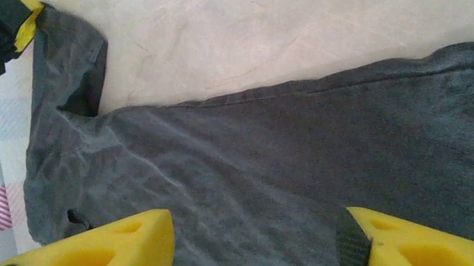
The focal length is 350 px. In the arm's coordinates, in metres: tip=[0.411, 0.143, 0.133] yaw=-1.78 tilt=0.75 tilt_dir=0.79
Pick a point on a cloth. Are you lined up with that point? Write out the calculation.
Cloth: at (425, 142)
Where the gripper would land if lowered straight down: (391, 145)
Error right in the picture ≈ 0.017 m
Error up in the picture ≈ 0.004 m
Picture right, in the arm's axes = (cos(yaw), sin(yaw)) = (cos(-1.78), sin(-1.78)) = (-0.208, -0.978)
Picture up, in the arm's axes = (-sin(yaw), cos(yaw)) = (0.978, -0.208)
Move = error right * picture right + error up * picture up = 0.017 * (-0.208, -0.978) + 0.004 * (0.978, -0.208) = (0.000, -0.017) m
Target = tip + move = (0.411, 0.143) + (0.000, -0.017) = (0.411, 0.126) m
Distance to move = sqrt(0.000^2 + (-0.017)^2) = 0.017 m
Lined up (within 0.02 m)? 0.017 < 0.02, so yes
